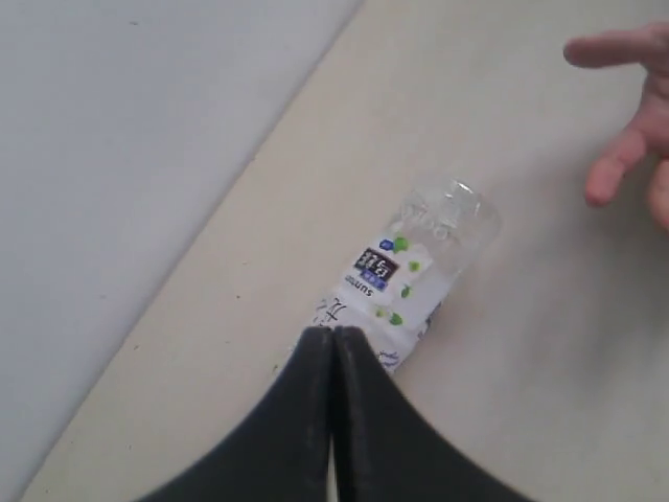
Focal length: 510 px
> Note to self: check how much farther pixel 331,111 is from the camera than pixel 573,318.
13.1 centimetres.
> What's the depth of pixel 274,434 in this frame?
7.3 centimetres.
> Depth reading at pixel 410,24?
48.3 centimetres.
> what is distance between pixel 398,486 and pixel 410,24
48.0 centimetres.
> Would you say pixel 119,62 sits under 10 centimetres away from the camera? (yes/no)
No.
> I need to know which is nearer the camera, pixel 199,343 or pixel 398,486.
Pixel 398,486.
